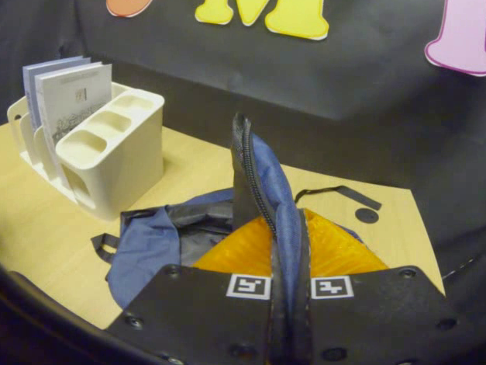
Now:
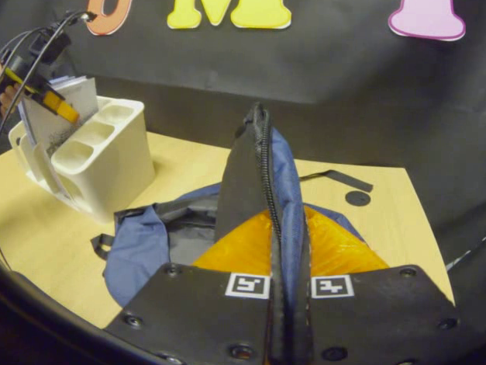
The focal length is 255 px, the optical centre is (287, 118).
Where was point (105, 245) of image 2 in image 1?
[108, 246]
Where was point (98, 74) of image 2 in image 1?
[112, 57]
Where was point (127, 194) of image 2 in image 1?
[133, 191]
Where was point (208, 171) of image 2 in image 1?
[218, 173]
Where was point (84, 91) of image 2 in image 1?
[100, 76]
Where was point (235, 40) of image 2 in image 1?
[266, 44]
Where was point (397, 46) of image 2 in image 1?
[428, 75]
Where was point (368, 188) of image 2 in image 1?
[377, 206]
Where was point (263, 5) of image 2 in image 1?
[301, 12]
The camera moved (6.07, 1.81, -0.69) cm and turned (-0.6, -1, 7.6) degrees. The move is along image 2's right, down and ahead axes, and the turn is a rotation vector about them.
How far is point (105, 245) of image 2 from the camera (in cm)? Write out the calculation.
Same point in image 1: (108, 246)
Lens distortion: too large to triangulate
Depth ~ 28.9 cm
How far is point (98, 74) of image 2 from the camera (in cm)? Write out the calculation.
Same point in image 1: (112, 57)
Lens distortion: too large to triangulate
Depth ~ 72.8 cm
